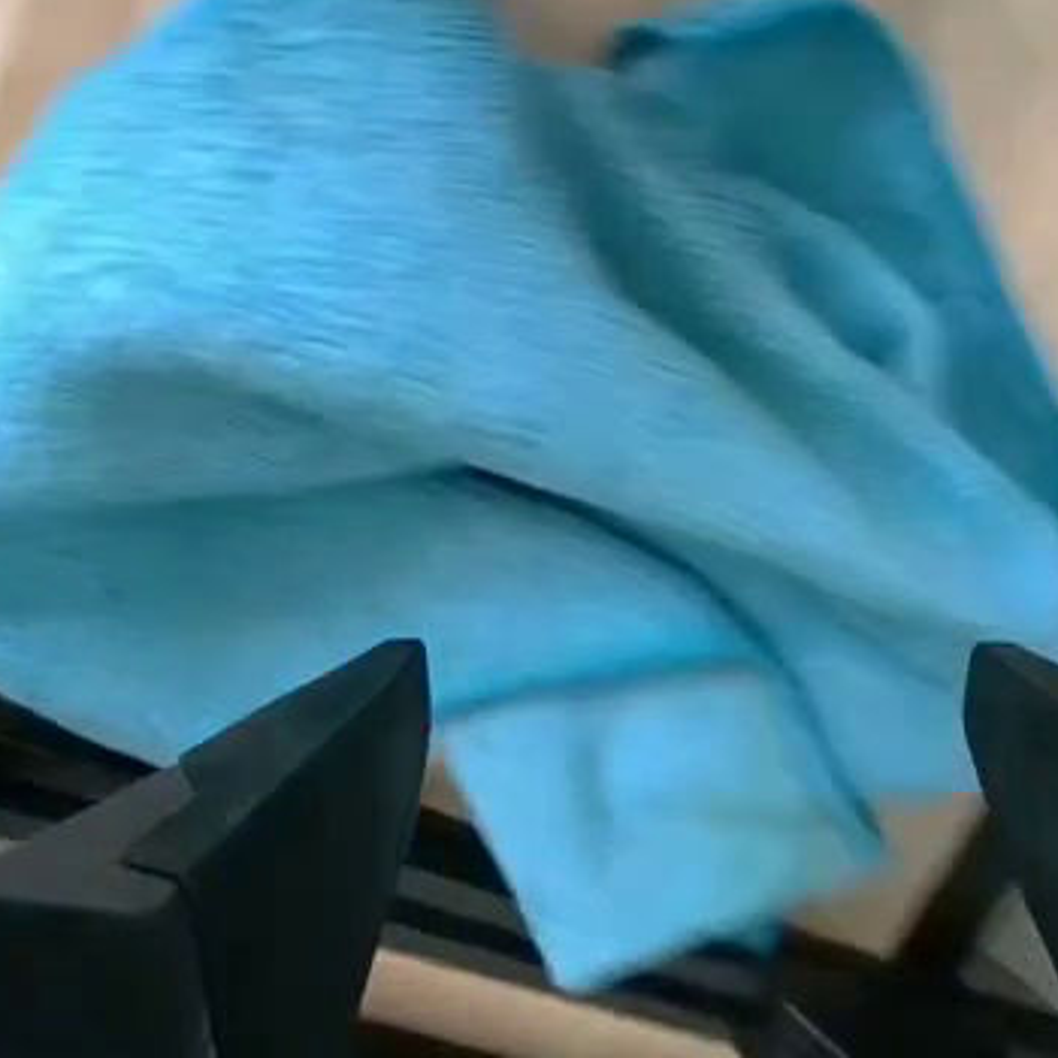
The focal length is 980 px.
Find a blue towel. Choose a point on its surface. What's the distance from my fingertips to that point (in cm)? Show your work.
Where the fingertips would meet: at (711, 693), depth ≈ 11.0 cm
Blue towel: at (464, 346), depth ≈ 12.3 cm
Ahead = object depth - fingertip depth = 12.3 - 11.0 = 1.3 cm
Right of the fingertips ≈ -3.0 cm
Down from the fingertips ≈ -4.1 cm
Straight-line distance = √(ahead² + right² + down²) = √(1.3² + (-3.0)² + (-4.1)²) = 5.2 cm
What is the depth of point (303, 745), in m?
0.08
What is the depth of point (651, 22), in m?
0.16
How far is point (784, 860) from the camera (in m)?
0.17
